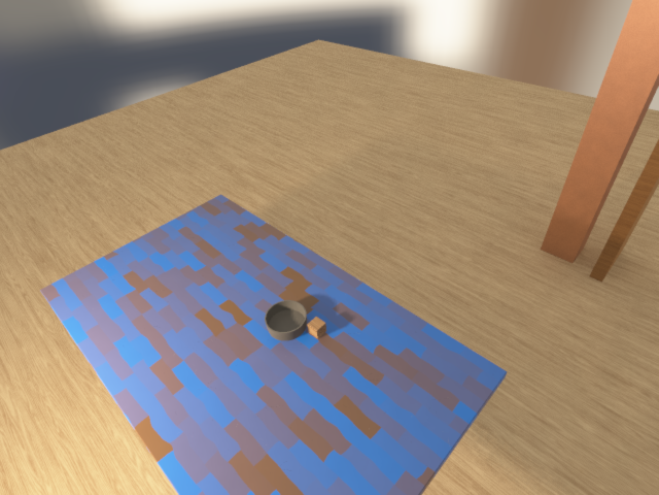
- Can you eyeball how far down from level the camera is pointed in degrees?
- 41 deg.
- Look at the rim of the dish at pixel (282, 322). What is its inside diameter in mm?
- 111 millimeters.
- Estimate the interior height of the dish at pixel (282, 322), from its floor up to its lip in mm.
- 35 millimeters.
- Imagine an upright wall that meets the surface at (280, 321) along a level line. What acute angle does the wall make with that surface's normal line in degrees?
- 0 deg.
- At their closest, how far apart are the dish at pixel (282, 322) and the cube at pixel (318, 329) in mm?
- 10 millimeters.
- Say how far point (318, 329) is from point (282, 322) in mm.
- 124 millimeters.
